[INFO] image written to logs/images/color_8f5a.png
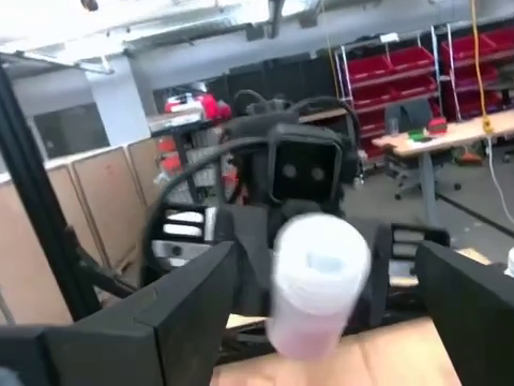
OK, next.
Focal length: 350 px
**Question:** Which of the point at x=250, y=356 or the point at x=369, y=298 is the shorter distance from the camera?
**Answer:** point at x=369, y=298

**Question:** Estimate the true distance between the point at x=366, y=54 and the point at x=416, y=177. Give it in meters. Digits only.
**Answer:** 1.65

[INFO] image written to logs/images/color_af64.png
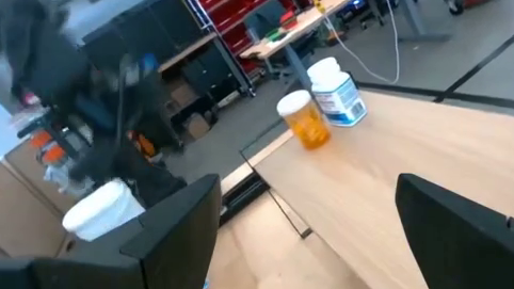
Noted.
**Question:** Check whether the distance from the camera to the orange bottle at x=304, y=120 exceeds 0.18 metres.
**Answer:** Yes.

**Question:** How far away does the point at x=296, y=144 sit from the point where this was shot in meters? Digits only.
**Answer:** 0.48

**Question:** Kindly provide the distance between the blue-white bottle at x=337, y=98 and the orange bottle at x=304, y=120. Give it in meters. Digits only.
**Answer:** 0.05

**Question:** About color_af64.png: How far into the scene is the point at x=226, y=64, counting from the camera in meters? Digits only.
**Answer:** 4.38

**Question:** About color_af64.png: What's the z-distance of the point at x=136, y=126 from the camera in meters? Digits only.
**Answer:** 0.48

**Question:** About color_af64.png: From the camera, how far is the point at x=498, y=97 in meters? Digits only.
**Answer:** 1.82

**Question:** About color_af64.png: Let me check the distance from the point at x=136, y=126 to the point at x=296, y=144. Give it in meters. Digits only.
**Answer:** 0.22

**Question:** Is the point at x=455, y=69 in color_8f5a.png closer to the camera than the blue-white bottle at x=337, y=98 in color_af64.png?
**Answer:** No.

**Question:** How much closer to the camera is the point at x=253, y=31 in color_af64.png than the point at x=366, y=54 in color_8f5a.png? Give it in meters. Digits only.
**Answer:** 0.94

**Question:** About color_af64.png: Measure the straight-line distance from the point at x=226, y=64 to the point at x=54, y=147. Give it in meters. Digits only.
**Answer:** 2.43

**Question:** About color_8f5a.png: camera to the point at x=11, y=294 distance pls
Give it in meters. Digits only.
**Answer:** 1.98

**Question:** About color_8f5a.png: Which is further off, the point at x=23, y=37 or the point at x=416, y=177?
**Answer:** point at x=23, y=37

